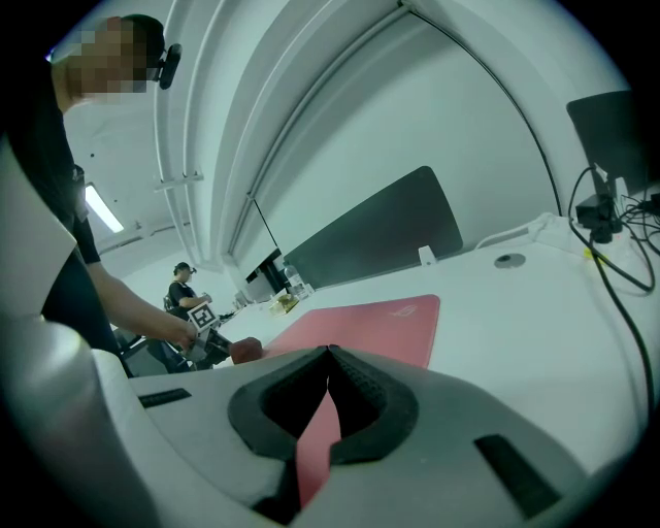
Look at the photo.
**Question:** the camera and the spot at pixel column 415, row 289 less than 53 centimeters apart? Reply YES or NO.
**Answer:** YES.

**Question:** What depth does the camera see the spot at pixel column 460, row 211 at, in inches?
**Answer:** ~18.9 inches.

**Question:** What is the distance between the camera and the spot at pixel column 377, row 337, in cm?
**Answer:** ~25.2 centimeters.

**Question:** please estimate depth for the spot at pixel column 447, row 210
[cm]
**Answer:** ~32.2 centimeters.

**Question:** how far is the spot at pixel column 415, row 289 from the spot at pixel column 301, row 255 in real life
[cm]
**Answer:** ~55.5 centimeters.

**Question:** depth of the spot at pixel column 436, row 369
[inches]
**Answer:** ~5.5 inches.

